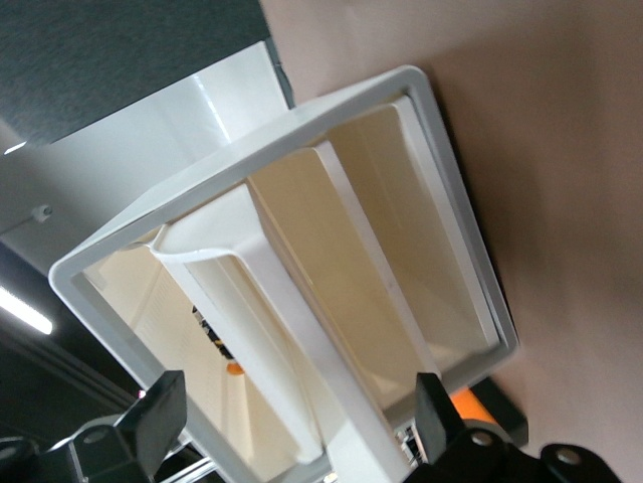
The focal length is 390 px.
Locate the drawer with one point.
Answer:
[301, 352]

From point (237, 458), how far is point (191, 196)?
22.9 cm

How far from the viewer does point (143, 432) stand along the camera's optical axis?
0.384 ft

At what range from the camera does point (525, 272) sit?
296 mm

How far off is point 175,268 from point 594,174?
256 millimetres

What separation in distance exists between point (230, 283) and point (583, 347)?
28.1cm

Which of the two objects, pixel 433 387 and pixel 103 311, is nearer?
pixel 433 387

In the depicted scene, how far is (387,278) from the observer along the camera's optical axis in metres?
0.32

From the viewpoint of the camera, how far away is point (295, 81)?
2.137 feet

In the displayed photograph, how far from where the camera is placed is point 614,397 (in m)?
0.27

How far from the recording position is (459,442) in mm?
103

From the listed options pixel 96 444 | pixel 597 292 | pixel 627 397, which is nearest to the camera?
pixel 96 444

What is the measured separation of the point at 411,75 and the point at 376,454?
23.8 cm

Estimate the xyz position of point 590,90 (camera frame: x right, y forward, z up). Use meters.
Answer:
(0.119, 0.173, 0.070)

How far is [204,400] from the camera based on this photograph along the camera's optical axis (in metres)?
0.33

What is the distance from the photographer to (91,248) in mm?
252

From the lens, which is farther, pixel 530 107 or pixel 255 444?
pixel 255 444

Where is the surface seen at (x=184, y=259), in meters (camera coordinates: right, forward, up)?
(-0.066, 0.182, -0.006)
